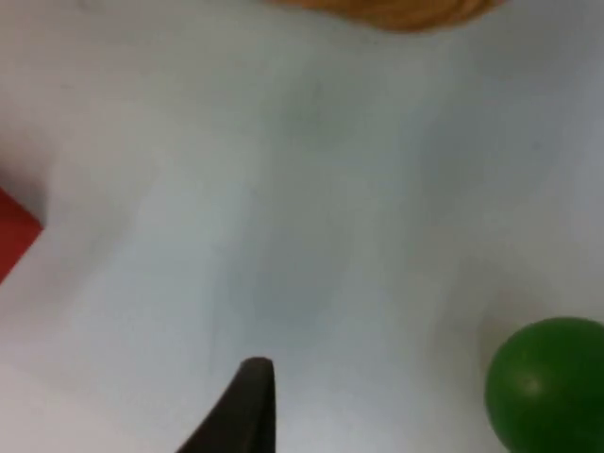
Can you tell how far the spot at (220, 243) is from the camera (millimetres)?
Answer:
approx. 198 mm
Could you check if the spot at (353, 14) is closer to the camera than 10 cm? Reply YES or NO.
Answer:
NO
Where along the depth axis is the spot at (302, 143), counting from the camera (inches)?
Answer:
approx. 7.9 in
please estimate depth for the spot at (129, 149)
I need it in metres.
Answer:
approx. 0.204 m
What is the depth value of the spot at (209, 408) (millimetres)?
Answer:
approx. 191 mm
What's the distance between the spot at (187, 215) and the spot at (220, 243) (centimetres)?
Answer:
approx. 1.5 cm
